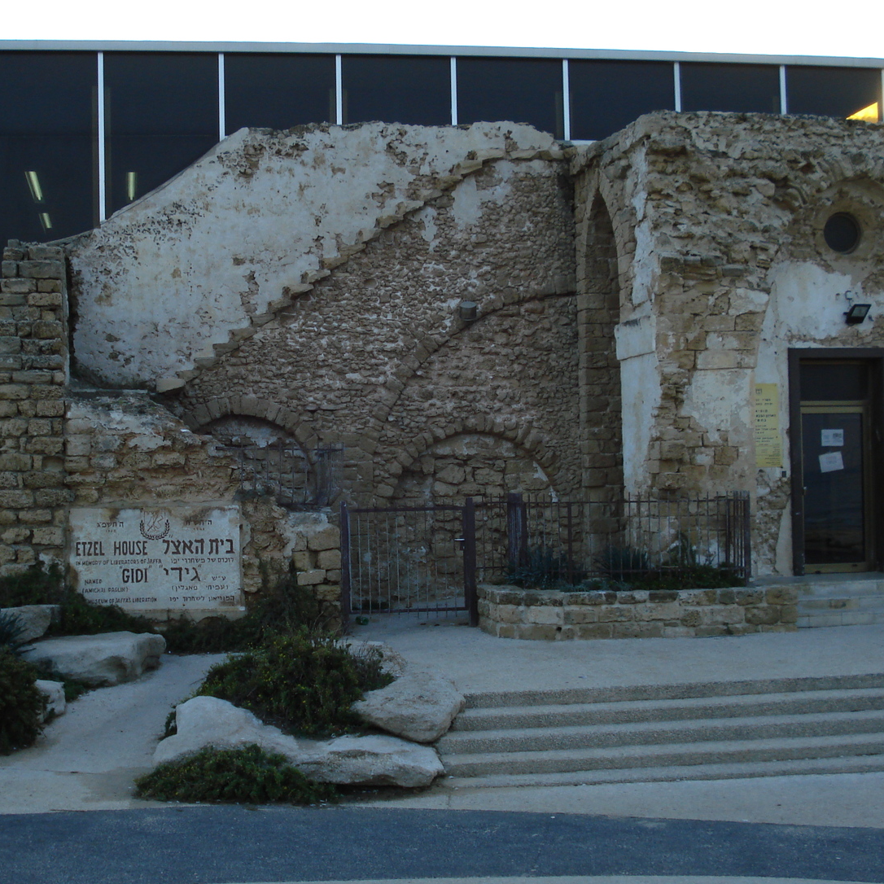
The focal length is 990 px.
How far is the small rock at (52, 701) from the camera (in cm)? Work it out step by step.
Opposite edges: (38, 679), (46, 721)
Physical size ≈ 33.2 cm
Size in pixels = √((46 - 38)² + (721 - 679)²) = 43 px
Distance = focal length × physical size / size in pixels = 990 × 33.2 / 43 = 764.4 cm
